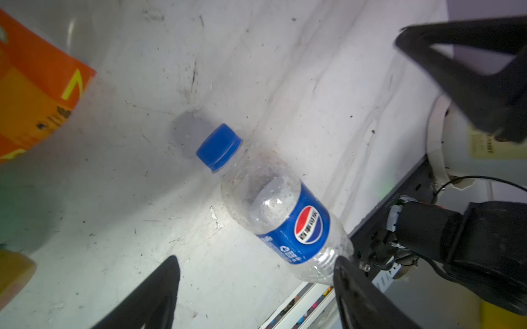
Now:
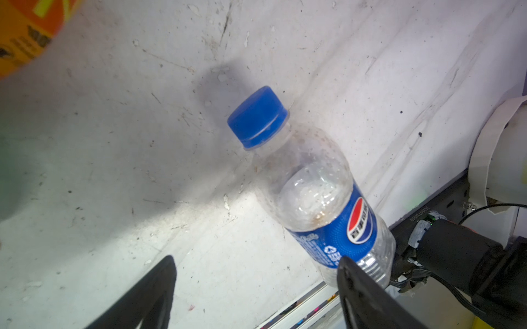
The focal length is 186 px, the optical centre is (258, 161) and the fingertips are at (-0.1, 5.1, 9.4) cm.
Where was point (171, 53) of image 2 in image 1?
[155, 104]
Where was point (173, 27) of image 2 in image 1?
[154, 86]
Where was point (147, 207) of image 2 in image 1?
[147, 226]
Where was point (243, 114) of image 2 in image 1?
[205, 147]
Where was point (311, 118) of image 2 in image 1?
[274, 134]
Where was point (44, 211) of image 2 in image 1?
[65, 240]
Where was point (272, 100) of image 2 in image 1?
[228, 133]
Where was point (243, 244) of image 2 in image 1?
[234, 249]
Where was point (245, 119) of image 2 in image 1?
[207, 150]
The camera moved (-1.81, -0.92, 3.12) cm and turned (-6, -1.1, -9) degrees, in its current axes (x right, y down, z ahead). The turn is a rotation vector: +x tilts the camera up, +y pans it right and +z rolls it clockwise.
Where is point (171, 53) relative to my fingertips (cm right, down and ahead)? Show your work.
Match in image 1: (155, 104)
Lens distortion: small, but non-square pixels can throw off triangulation
Depth by eye ≈ 10.5 cm
Right of the camera ≈ -4.9 cm
Down from the camera ≈ -5.7 cm
Offset = (right, down, depth) − fingertips = (-4.9, -5.7, 10.5) − (-0.1, 5.1, 9.4) = (-4.8, -10.8, 1.1) cm
Between the fingers? no
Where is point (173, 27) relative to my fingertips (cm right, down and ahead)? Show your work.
Match in image 1: (154, 86)
Lens distortion: small, but non-square pixels can throw off triangulation
Depth by eye ≈ 10.3 cm
Right of the camera ≈ -4.7 cm
Down from the camera ≈ -7.0 cm
Offset = (right, down, depth) − fingertips = (-4.7, -7.0, 10.3) − (-0.1, 5.1, 9.4) = (-4.6, -12.1, 0.9) cm
Between the fingers? no
